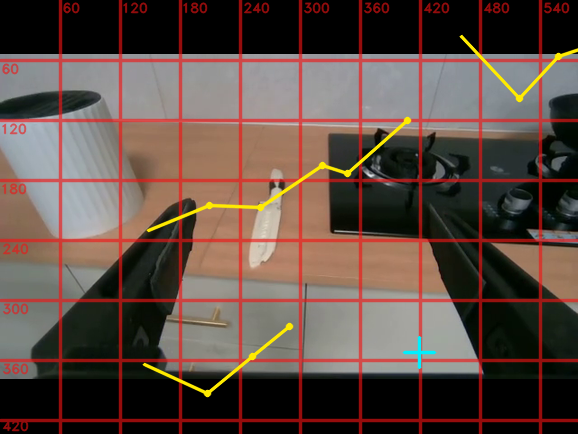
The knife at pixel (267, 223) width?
Best guess: 3.6 centimetres.

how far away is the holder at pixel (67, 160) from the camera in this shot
Depth: 41.2 centimetres.

